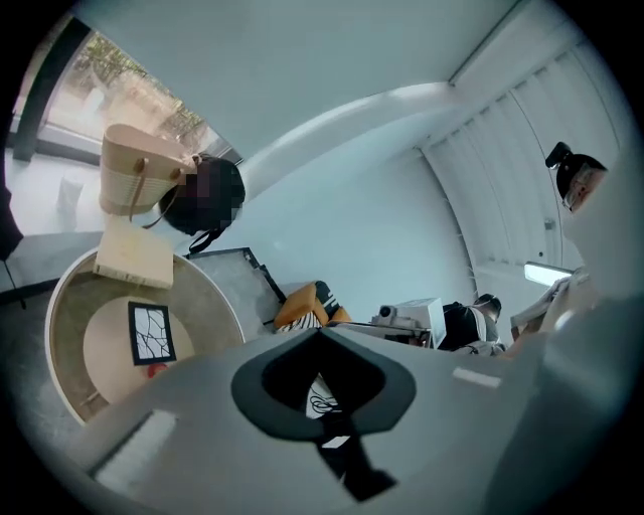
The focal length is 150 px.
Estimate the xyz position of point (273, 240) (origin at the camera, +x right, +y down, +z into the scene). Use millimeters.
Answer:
(-603, -190, 1829)

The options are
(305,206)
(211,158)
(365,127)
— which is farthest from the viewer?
(305,206)

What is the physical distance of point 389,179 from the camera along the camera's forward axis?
1643mm

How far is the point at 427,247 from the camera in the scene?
173.8 cm

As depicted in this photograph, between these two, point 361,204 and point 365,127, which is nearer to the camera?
point 365,127

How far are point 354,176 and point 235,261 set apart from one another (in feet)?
5.341

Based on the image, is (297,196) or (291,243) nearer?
(297,196)

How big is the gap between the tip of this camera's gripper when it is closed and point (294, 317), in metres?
1.297

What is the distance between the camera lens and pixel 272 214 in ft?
4.200

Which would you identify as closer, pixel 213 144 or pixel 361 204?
pixel 213 144

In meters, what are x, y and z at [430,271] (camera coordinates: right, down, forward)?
(1.449, 0.201, 1.778)

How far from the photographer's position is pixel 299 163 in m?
0.771

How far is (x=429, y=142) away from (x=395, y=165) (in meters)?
0.500

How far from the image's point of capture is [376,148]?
1.047 meters

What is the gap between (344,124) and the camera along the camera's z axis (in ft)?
2.341

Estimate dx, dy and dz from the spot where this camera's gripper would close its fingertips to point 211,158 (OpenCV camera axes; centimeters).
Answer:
(-45.9, -45.6, 36.8)

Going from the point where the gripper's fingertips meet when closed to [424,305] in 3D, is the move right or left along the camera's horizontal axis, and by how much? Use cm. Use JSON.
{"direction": "right", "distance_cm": 13.0}

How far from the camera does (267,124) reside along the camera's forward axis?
1.791ft

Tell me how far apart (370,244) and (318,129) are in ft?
4.447

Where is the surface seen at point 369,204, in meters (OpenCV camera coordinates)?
(0.570, -0.613, 1.710)

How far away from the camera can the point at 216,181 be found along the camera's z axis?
0.495m

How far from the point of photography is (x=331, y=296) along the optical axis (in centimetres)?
181.5

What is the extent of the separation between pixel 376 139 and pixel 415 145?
1052 mm

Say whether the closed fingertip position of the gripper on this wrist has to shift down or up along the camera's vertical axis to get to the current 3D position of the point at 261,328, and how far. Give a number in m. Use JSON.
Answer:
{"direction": "down", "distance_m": 0.601}

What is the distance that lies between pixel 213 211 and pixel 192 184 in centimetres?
13.9

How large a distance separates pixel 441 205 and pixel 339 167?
1530 millimetres

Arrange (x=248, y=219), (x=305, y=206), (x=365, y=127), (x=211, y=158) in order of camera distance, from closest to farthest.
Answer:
(x=211, y=158)
(x=365, y=127)
(x=248, y=219)
(x=305, y=206)
